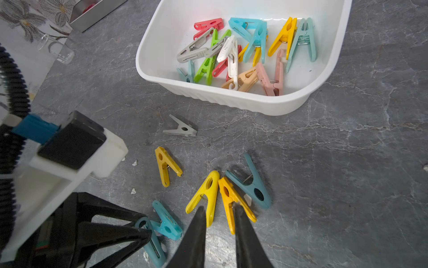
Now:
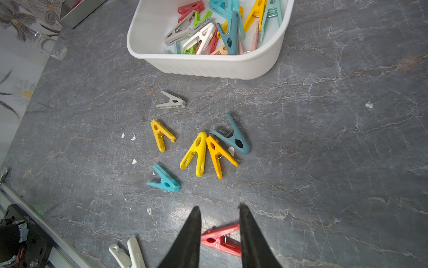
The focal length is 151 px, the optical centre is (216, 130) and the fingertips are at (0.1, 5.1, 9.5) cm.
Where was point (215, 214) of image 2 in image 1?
out of view
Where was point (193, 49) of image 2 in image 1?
[210, 70]
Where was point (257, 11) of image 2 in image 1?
[285, 36]
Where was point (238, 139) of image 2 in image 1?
[258, 189]
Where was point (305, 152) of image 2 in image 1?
[342, 217]
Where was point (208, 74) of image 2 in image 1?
[224, 103]
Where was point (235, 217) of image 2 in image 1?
out of view
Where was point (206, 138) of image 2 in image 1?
[219, 180]
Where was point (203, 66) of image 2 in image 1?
[222, 98]
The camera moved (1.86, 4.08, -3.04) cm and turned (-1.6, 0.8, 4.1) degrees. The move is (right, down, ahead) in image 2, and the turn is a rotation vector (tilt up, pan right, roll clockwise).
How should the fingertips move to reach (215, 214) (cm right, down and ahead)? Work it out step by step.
In image 1: out of view, so can't triangulate
Estimated depth ≈ 20.0 cm
Right of the camera ≈ -0.2 cm
Down from the camera ≈ 10.4 cm
From the fingertips = (right, down, depth) − fingertips = (-0.2, 10.4, 20.0) − (0.1, 5.1, 9.5) = (-0.3, 5.3, 10.5) cm
If I closed now, would that point be between the fingertips? no
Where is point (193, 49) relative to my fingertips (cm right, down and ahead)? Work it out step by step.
In image 1: (210, 70)
Lens distortion: small, but non-square pixels can throw off triangulation
Estimated depth ≈ 26.0 cm
Right of the camera ≈ -4.0 cm
Down from the camera ≈ -12.9 cm
From the fingertips = (right, down, depth) − fingertips = (-4.0, -12.9, 26.0) − (0.1, 5.1, 9.5) = (-4.1, -18.0, 16.5) cm
If I closed now, would that point be between the fingertips? no
